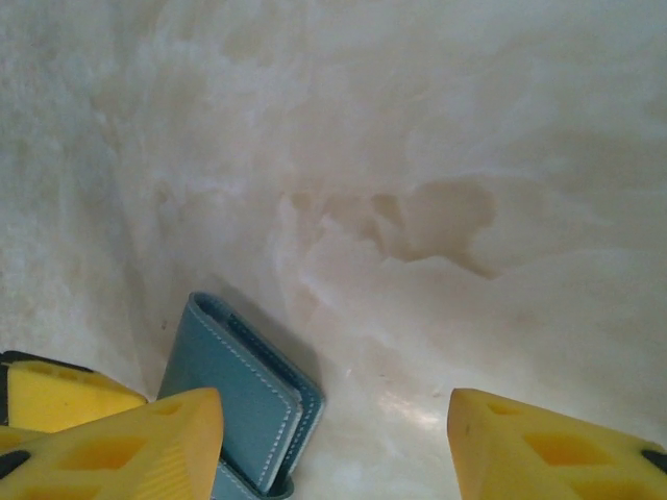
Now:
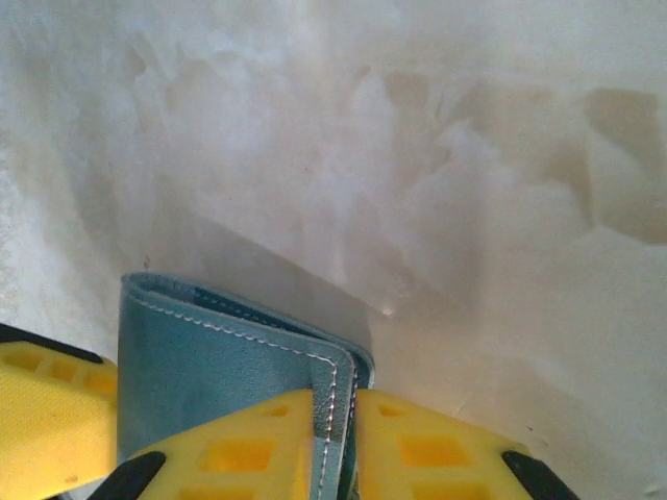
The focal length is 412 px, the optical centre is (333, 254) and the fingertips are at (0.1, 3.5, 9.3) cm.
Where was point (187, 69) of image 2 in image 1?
[191, 198]
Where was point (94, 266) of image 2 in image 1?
[126, 336]
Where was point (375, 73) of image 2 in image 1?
[286, 194]
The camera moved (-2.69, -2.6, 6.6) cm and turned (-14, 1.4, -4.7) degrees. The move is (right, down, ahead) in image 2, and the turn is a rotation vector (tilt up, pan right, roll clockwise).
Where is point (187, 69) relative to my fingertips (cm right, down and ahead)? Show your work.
Match in image 1: (191, 198)
Lens distortion: small
Without the rotation = (191, 198) rotated by (14, -1.4, 4.7) degrees = (179, 76)
Shift in x = 179 - 187 = -8 px, too small to triangulate
Depth by eye: about 11.6 cm
Right of the camera = (x - centre x) * depth / focal length = (187 - 333) * 11.6 / 412 = -4.1 cm
Down from the camera = (y - centre y) * depth / focal length = (69 - 254) * 11.6 / 412 = -5.2 cm
From the fingertips = (right, down, depth) - fingertips = (-4.1, -5.2, 11.6) - (0.1, 3.5, 9.3) = (-4.2, -8.7, 2.3) cm
Is that point where the fingertips would close? no
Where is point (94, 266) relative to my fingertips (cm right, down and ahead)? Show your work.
Match in image 1: (126, 336)
Lens distortion: small
Without the rotation = (126, 336) rotated by (14, -1.4, 4.7) degrees = (114, 217)
Shift in y = 217 - 266 = -49 px
Pixels from centre = 217 - 254 = -37 px
Depth = (focal length * move down - pixels from centre * move ahead) / shift = (412 * (-2.6) - (-37) * 6.6) / (-49) = (-1071.2 - (-244.2)) / (-49) = -827 / (-49) = 16.9 cm
Right of the camera = (x - centre x) * depth / focal length = (94 - 333) * 16.9 / 412 = -9.8 cm
Down from the camera = (y - centre y) * depth / focal length = (266 - 254) * 16.9 / 412 = 0.5 cm
From the fingertips = (right, down, depth) - fingertips = (-9.8, 0.5, 16.9) - (0.1, 3.5, 9.3) = (-9.9, -3.0, 7.6) cm
Is that point where the fingertips would close? no
